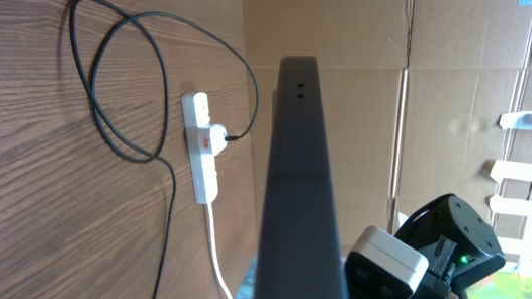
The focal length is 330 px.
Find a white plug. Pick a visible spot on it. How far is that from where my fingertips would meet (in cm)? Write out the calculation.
Where the fingertips would meet: pixel (303, 298), depth ≈ 9.5 cm
White plug: pixel (205, 134), depth ≈ 56.9 cm
Ahead = object depth − fingertip depth = 56.9 − 9.5 = 47.4 cm
Right of the fingertips ≈ -17.3 cm
Down from the fingertips ≈ -11.6 cm
Total distance = √(ahead² + right² + down²) = √(47.4² + (-17.3)² + (-11.6)²) = 51.8 cm
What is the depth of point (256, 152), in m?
1.000
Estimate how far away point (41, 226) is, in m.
0.304
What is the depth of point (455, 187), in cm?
97.9
